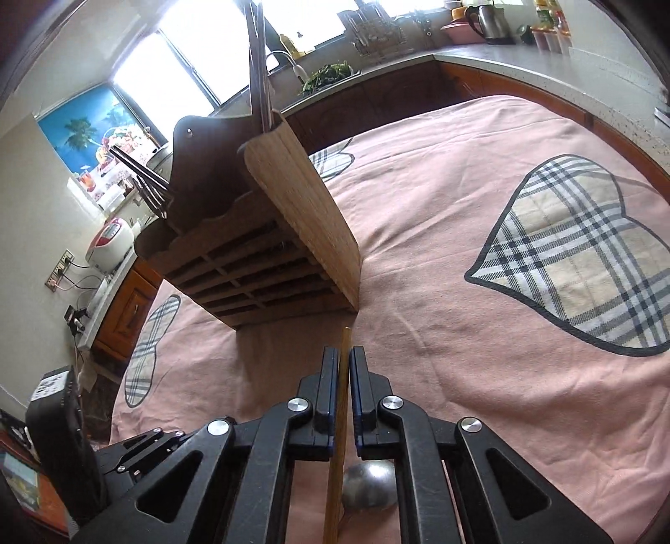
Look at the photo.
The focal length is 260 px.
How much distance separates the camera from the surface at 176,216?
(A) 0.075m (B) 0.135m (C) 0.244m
B
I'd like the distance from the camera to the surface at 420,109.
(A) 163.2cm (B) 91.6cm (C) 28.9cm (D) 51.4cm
B
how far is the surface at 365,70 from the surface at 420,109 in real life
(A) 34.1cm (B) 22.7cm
A
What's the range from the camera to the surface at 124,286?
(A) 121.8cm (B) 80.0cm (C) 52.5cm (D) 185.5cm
B
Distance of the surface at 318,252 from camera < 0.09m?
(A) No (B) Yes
A
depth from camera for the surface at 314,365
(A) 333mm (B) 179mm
B
